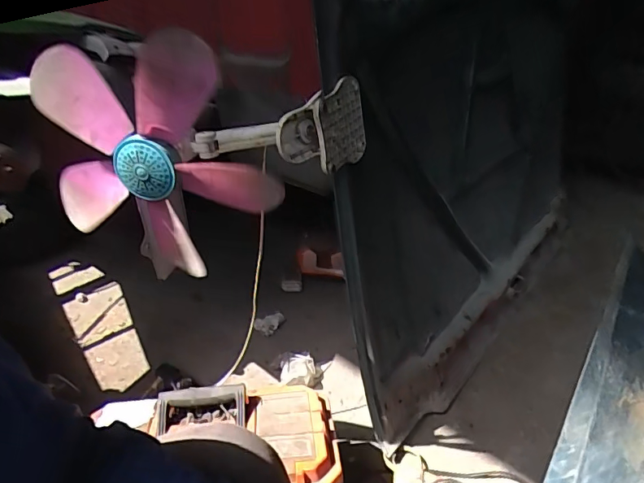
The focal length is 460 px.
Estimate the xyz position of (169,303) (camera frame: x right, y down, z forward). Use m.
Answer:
(-0.432, 0.176, 1.310)

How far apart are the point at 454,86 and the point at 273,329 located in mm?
719

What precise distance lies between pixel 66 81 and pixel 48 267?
1065mm

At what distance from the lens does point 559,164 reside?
65.88 inches

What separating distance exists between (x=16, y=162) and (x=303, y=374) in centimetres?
67.4

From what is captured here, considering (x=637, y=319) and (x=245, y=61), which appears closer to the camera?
(x=637, y=319)

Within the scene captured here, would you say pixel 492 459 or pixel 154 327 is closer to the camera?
pixel 492 459

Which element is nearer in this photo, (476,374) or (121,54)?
(121,54)

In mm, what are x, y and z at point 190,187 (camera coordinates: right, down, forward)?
(-152, -63, 536)

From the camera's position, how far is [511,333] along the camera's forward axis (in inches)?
50.09

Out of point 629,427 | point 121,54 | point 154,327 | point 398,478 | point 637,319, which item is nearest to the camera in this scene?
point 629,427

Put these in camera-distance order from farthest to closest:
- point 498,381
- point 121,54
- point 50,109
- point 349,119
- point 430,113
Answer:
point 498,381
point 430,113
point 121,54
point 349,119
point 50,109

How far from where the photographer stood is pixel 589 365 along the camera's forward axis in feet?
1.017

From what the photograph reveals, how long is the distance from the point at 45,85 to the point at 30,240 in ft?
3.407

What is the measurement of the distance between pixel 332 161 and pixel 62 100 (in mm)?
311

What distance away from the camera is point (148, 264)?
33.53 inches

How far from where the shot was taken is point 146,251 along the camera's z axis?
82.0 centimetres

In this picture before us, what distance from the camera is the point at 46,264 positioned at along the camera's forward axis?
1.386 m

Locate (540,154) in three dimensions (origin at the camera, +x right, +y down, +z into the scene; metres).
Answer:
(0.750, -0.298, 1.589)

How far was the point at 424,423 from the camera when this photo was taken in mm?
931

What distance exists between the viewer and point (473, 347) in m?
1.098

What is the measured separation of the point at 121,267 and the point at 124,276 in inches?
1.40

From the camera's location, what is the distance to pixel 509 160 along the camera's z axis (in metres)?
1.222
